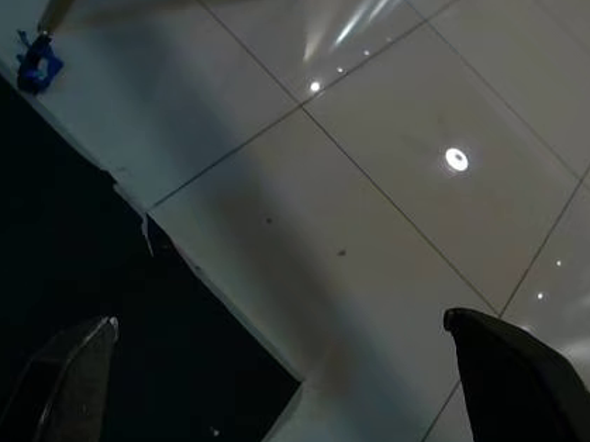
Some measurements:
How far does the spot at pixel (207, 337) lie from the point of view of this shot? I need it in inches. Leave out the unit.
34.1

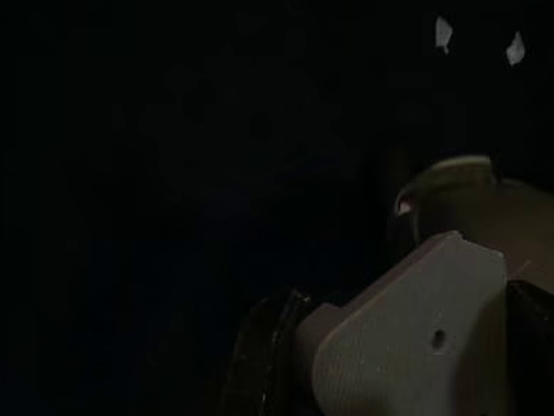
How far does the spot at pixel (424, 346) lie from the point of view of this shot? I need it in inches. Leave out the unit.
3.6

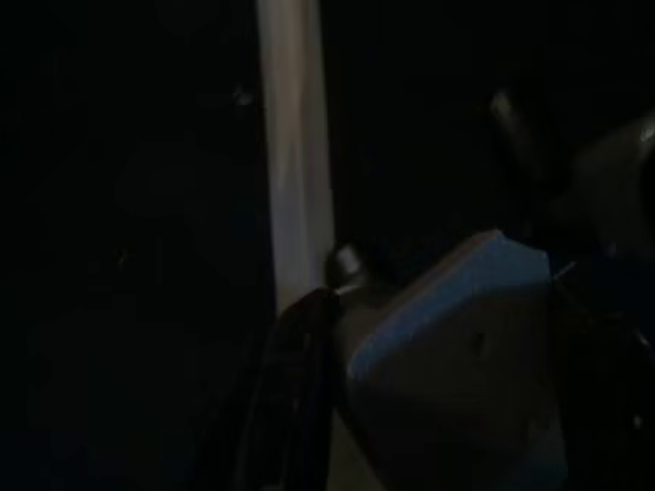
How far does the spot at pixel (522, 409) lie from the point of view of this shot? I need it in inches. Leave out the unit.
4.0

